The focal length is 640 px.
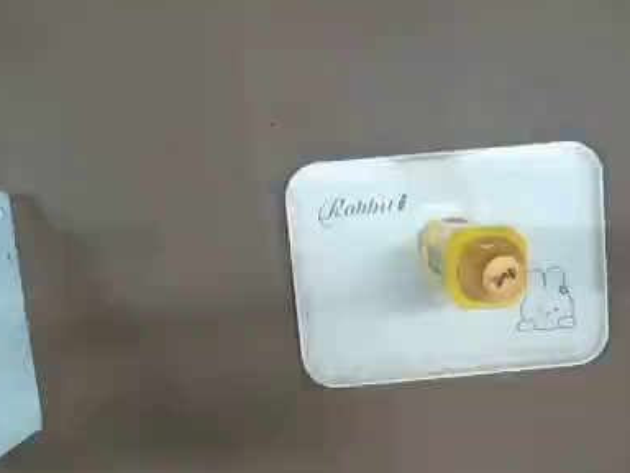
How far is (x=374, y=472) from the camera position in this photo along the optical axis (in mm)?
634

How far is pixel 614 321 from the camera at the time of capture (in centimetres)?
60.9

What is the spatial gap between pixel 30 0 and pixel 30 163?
0.490 feet

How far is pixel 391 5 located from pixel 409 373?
355 millimetres

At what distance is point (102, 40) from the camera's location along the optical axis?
633 mm

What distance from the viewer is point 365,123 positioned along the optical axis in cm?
61.8

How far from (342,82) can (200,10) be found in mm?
147

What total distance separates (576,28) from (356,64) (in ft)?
0.696

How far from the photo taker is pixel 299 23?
0.618 metres

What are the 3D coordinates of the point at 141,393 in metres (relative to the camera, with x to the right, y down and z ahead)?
(-0.173, 0.159, 0.648)

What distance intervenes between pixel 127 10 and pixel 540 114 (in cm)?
40.3

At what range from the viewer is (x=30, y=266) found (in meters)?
0.649

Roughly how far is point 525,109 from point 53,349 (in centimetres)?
52.1

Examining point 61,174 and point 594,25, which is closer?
point 594,25

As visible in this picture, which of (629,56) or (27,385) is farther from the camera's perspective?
(27,385)

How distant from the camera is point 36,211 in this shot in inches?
25.44

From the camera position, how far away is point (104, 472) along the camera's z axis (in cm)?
65.5

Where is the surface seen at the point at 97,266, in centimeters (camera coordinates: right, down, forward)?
(-21.1, 3.1, 64.5)

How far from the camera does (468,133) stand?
61.1 cm

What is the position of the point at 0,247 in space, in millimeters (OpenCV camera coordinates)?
(-292, 11, 624)
